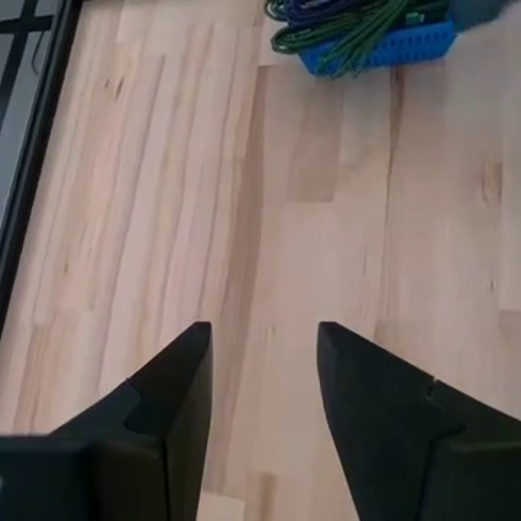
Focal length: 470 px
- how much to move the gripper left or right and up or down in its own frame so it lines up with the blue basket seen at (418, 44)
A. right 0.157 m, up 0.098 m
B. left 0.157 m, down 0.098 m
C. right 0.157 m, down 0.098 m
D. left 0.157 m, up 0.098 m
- A. right 0.157 m, up 0.098 m
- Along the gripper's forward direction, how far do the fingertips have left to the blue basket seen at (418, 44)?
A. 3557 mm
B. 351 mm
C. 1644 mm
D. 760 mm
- B. 351 mm
